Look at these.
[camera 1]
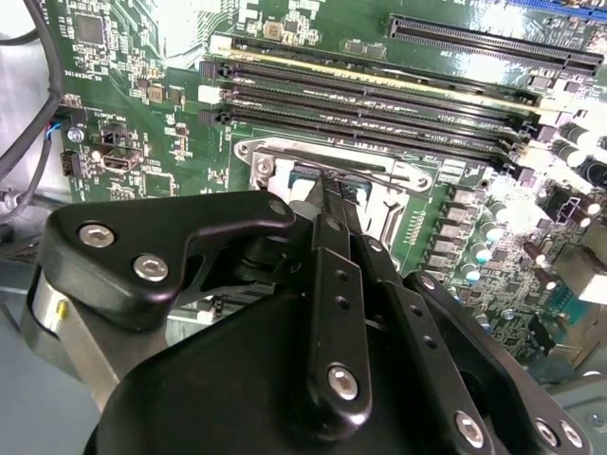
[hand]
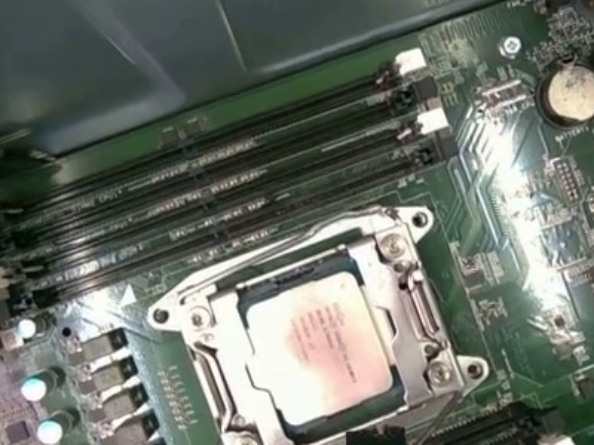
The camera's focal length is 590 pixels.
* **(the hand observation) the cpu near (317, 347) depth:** 194 millimeters
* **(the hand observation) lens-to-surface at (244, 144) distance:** 203 millimeters
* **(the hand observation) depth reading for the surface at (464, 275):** 202 millimeters
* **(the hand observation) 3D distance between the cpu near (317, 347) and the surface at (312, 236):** 37 millimeters
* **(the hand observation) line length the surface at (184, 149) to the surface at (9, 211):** 60 millimeters
